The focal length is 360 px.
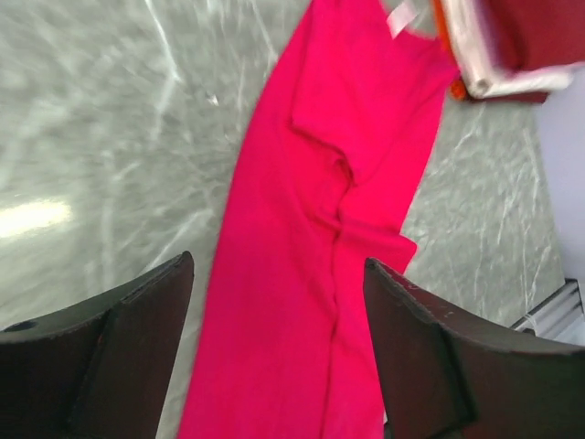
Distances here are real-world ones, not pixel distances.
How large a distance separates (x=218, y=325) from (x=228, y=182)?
136 millimetres

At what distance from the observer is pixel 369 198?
43.1cm

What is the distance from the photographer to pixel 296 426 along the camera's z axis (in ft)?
1.234

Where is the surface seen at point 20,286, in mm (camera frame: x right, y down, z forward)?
(-204, 49, 266)

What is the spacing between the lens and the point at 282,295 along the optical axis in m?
0.370

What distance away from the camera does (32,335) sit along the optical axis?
66mm

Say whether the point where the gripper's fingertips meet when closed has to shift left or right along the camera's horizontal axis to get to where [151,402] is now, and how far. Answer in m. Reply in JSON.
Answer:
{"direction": "left", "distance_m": 0.036}

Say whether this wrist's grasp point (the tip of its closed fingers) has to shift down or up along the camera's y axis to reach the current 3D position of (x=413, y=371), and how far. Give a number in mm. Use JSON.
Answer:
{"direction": "down", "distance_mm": 19}

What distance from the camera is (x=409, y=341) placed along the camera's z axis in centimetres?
9.1

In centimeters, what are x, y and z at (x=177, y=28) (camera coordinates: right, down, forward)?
(-10.6, -18.0, 33.0)

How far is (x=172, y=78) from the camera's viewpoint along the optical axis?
0.326 m

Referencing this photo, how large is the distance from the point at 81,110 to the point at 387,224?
1.121ft

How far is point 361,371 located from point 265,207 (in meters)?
0.227

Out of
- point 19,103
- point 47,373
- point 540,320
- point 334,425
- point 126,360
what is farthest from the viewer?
point 540,320

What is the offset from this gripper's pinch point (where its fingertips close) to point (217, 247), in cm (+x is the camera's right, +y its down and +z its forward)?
(-6.4, 0.7, 19.1)

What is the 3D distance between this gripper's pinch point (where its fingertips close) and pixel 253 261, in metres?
0.210

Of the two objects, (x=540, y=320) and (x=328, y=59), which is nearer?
(x=328, y=59)

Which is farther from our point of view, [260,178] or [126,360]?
[260,178]

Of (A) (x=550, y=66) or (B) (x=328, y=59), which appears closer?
(B) (x=328, y=59)

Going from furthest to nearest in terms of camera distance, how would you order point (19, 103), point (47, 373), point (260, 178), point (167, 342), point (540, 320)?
point (540, 320), point (260, 178), point (19, 103), point (167, 342), point (47, 373)

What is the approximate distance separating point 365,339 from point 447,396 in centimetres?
37.2

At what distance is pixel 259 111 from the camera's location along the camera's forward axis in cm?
36.2

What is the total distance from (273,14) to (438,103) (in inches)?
9.48

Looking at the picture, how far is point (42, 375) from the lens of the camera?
6.1cm

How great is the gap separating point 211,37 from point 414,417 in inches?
14.20

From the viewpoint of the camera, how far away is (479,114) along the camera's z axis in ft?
1.826

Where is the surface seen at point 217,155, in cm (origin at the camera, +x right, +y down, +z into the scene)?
(-7.1, -6.4, 34.5)
